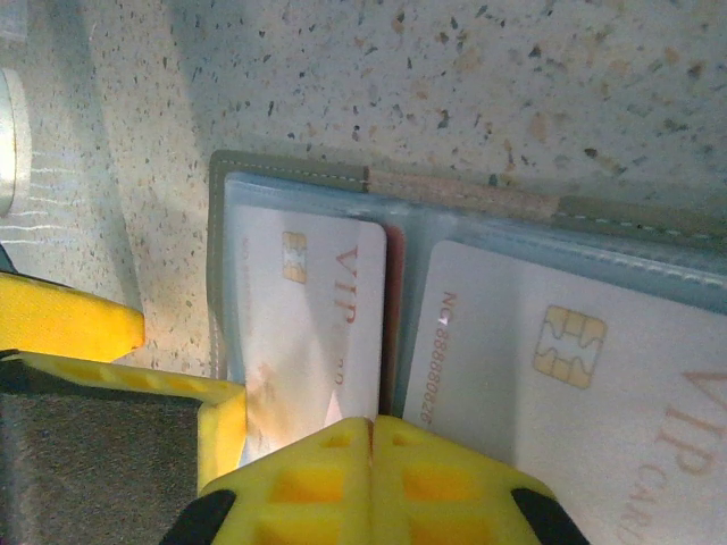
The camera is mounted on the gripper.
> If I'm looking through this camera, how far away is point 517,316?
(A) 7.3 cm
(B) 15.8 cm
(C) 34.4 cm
A
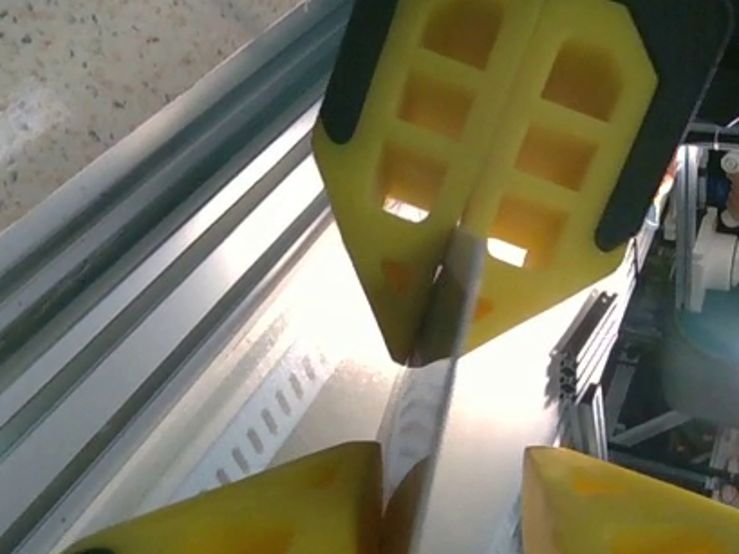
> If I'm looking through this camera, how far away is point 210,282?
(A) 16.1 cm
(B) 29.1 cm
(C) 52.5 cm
B
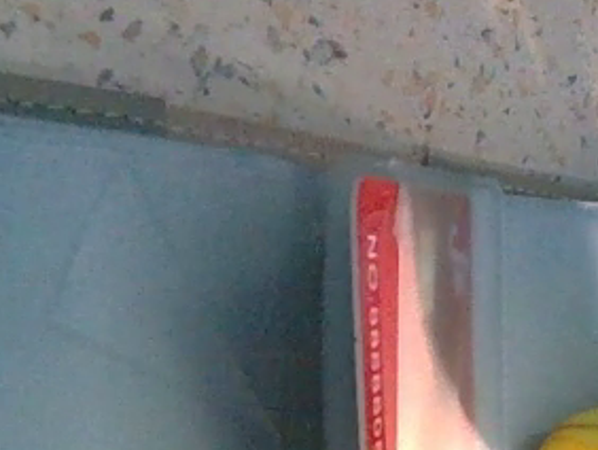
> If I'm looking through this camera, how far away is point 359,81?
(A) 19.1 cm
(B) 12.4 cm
B
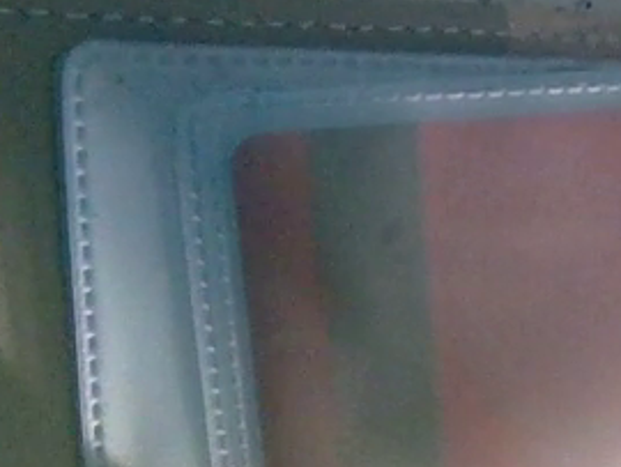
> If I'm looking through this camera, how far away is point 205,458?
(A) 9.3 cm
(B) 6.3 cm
A
